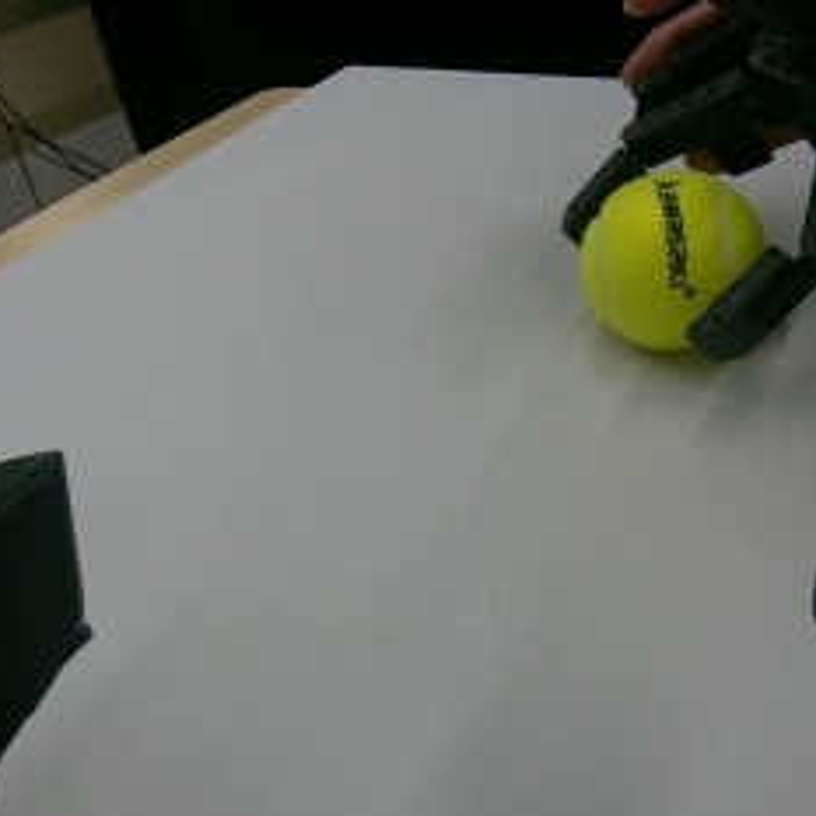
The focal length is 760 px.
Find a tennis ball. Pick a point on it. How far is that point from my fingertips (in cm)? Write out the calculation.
Where the fingertips would meet: at (450, 471), depth ≈ 11.4 cm
Tennis ball: at (670, 239), depth ≈ 26.9 cm
Forward = object depth − fingertip depth = 26.9 − 11.4 = 15.5 cm
Right of the fingertips ≈ 9.1 cm
Down from the fingertips ≈ -7.2 cm
Total distance = √(forward² + right² + down²) = √(15.5² + 9.1² + (-7.2)²) = 19.4 cm
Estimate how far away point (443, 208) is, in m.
0.445
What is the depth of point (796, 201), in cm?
40.5
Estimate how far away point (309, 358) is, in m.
0.340
